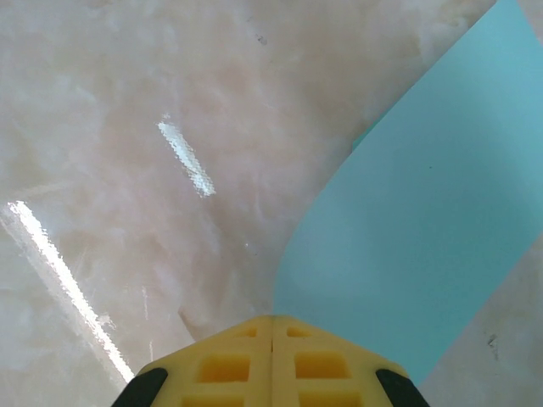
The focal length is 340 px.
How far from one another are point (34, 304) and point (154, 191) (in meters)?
0.062

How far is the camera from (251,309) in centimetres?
14.1

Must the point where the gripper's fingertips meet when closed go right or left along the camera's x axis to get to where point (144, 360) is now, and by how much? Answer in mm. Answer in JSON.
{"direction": "left", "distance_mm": 52}

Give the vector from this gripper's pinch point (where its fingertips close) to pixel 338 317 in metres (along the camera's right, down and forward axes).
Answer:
(0.028, 0.012, 0.049)

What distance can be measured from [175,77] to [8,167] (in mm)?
73

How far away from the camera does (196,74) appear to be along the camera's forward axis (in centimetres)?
14.0

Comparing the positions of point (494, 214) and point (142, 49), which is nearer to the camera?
point (142, 49)

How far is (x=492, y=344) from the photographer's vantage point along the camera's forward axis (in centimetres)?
15.9

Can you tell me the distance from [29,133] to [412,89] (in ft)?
0.539

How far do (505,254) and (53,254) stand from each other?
0.201 meters

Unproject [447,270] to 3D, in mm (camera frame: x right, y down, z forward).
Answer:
(82, 29, 154)

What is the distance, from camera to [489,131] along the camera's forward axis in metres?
0.158

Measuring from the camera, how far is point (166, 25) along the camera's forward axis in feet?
0.454

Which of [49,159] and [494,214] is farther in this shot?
[494,214]

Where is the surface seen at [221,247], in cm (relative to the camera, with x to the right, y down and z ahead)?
(-2.1, 1.7, 13.9)

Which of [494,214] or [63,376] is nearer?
[63,376]

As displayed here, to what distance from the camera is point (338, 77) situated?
150mm

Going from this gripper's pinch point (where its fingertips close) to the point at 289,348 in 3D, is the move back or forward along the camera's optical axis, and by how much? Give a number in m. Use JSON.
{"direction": "back", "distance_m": 0.022}

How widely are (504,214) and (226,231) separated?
0.435 ft

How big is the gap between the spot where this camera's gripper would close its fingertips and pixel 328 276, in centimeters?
5.6

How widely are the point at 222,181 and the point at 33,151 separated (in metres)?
0.074

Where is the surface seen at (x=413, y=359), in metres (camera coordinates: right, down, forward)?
(0.064, 0.069, 0.150)

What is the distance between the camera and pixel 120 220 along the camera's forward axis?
0.133 metres

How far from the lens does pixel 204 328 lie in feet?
0.449

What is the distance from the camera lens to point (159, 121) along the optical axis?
5.38 inches
